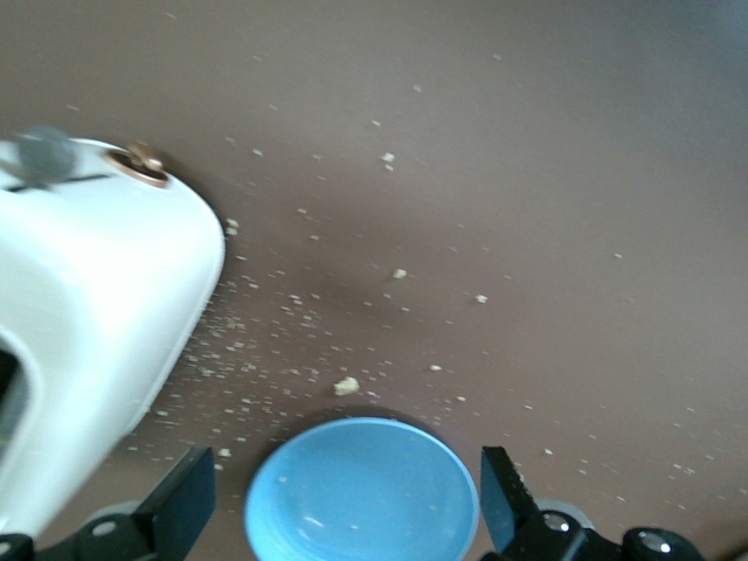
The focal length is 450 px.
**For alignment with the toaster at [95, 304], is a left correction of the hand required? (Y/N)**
Y.

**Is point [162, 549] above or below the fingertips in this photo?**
Below.

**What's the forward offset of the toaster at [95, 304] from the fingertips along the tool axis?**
2.4 centimetres.

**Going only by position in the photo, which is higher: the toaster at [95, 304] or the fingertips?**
The toaster at [95, 304].

